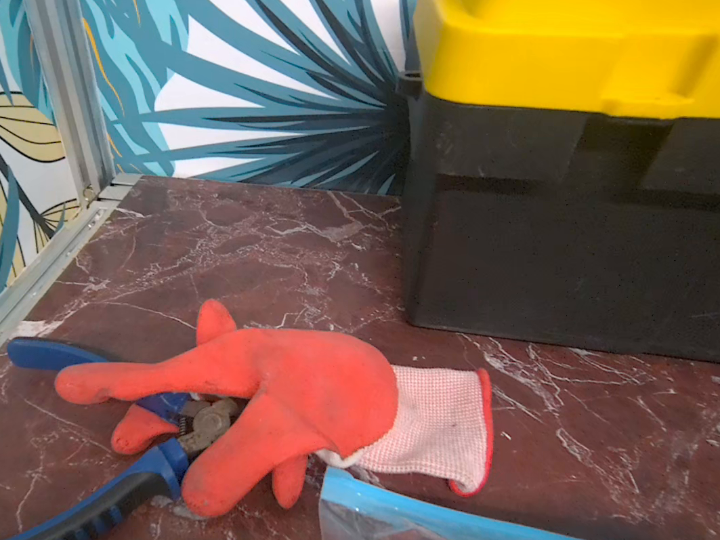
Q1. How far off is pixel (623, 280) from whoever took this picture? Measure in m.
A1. 0.265 meters

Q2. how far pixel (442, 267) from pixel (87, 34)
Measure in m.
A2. 0.372 meters

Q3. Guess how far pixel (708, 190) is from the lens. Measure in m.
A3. 0.229 meters

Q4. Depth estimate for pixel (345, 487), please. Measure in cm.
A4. 20.6 centimeters

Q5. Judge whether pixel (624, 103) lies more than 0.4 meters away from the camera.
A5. No

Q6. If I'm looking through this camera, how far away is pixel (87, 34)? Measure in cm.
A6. 38.5 centimeters

